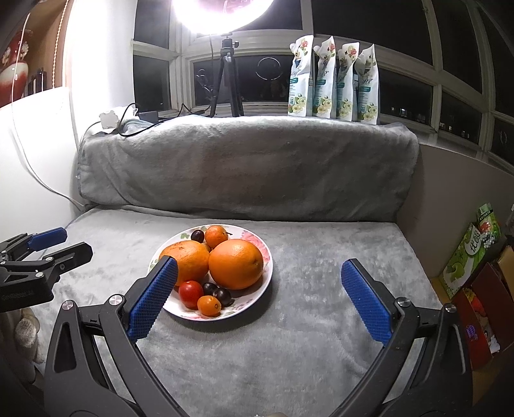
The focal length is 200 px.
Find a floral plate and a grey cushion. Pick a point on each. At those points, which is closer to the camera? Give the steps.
Floral plate: pixel (245, 300), depth ≈ 21.3 cm
Grey cushion: pixel (247, 167), depth ≈ 34.8 cm
Compare the depths: 21.3 < 34.8
Closer to the camera: floral plate
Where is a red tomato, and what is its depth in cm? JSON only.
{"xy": [191, 294], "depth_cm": 20.1}
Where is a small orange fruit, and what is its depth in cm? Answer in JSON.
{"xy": [209, 305], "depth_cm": 18.8}
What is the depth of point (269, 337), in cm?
18.7
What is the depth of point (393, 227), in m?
0.34
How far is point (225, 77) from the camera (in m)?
0.39
